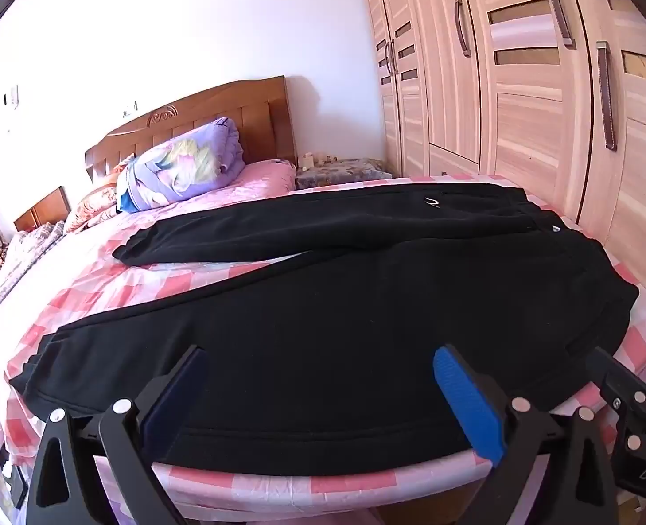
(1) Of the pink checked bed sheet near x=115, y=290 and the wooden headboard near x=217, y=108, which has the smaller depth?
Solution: the pink checked bed sheet
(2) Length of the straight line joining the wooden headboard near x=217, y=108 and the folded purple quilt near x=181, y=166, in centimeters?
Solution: approx. 66.2 centimeters
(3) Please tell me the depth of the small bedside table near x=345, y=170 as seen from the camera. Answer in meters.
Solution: approx. 1.558 meters
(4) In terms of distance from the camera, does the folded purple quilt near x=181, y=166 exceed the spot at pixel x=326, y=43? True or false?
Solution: false
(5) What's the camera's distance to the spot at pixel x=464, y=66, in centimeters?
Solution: approx. 59.3 centimeters
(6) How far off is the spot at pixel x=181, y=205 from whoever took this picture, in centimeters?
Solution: approx. 114.5 centimeters
